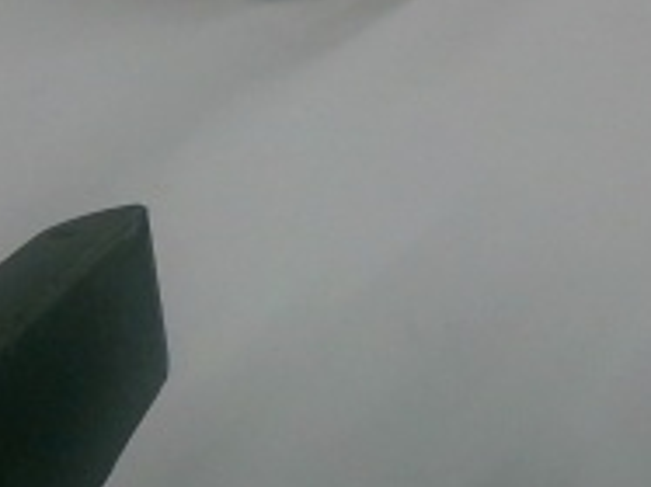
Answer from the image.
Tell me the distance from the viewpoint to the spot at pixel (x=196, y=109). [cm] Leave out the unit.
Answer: 23.1
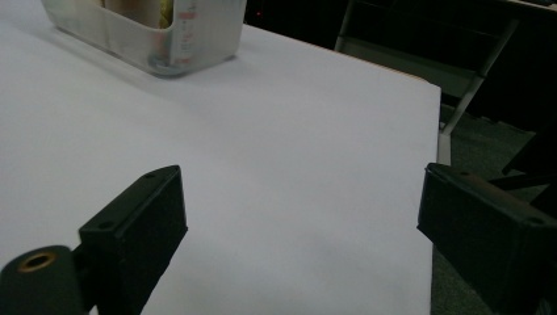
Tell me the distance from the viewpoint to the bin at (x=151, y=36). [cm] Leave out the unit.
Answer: 26.7
